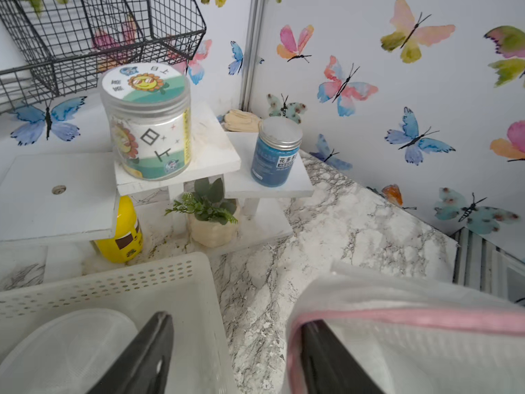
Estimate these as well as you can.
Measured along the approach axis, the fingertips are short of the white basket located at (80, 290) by 171 millimetres.
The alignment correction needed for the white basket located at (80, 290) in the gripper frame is 219 millimetres left and 175 millimetres down.
